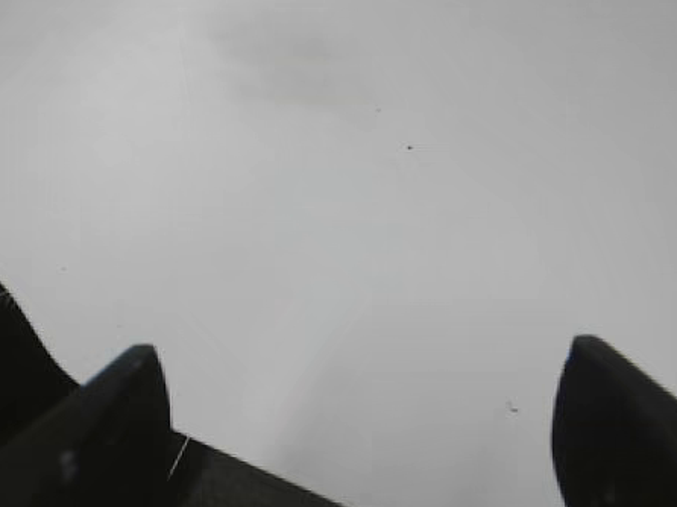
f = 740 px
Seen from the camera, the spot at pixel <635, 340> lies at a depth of 26.8 centimeters.
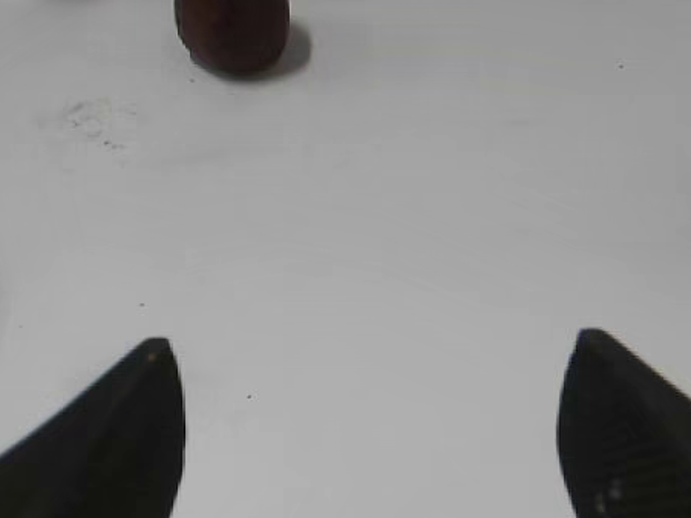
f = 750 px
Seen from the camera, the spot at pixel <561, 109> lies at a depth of 44.4 centimeters.
